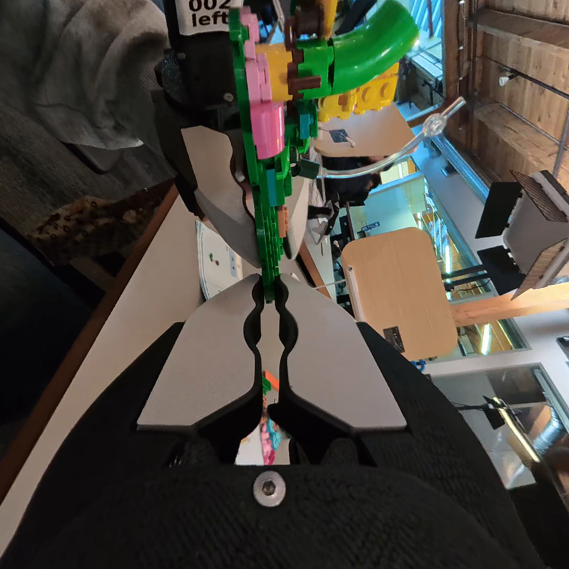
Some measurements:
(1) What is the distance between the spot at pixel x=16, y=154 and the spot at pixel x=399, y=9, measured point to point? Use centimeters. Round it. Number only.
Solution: 122
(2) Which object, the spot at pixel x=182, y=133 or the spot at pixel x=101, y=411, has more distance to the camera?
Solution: spot at pixel x=182, y=133
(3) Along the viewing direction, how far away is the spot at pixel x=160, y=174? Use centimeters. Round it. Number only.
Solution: 146
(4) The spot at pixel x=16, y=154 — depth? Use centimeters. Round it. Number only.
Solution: 86
